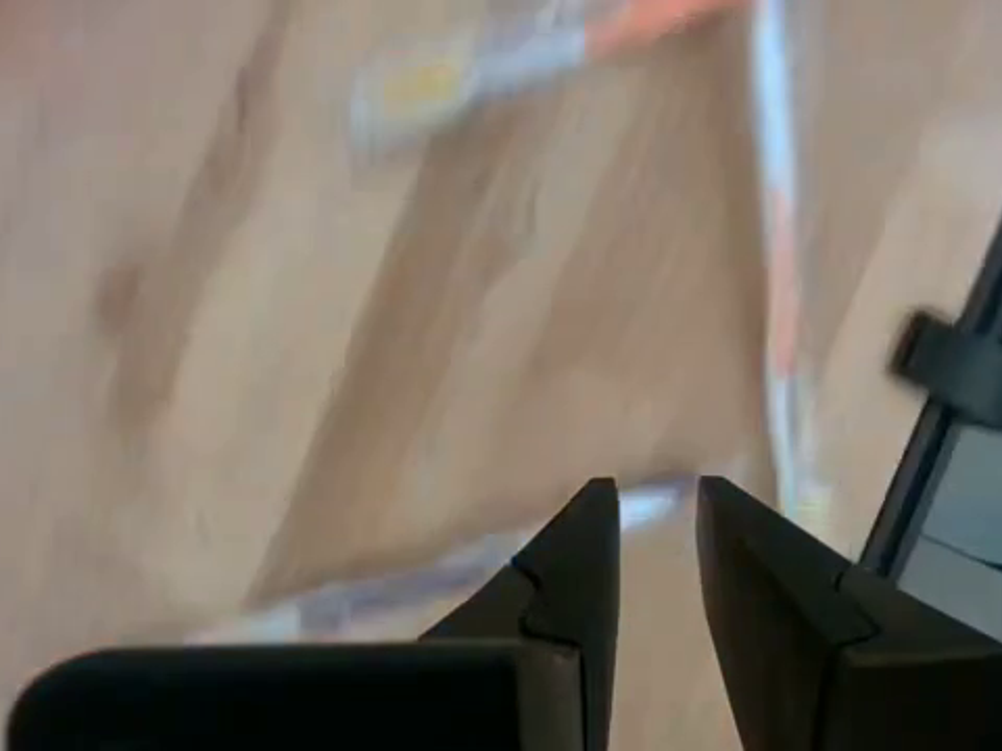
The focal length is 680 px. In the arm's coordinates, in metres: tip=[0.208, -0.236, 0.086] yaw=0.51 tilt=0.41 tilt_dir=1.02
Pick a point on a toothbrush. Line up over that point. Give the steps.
Toothbrush: pixel (414, 92)
Where the gripper would land: (516, 404)
Gap right in the image ≈ -0.025 m
Gap up in the image ≈ 0.083 m
Image right, in the arm's axes = (cos(yaw), sin(yaw)) = (cos(0.51), sin(0.51)) = (0.873, 0.488)
Image up, in the arm's axes = (-sin(yaw), cos(yaw)) = (-0.488, 0.873)
Move = gap right * image right + gap up * image up = -0.025 * (0.873, 0.488) + 0.083 * (-0.488, 0.873) = (-0.062, 0.060) m
New position = tip + move = (0.208, -0.236) + (-0.062, 0.060) = (0.146, -0.176) m
Length of the move = sqrt((-0.062)^2 + 0.060^2) = 0.086 m
Lined up already (within 0.02 m)? 0.086 >= 0.02, so no
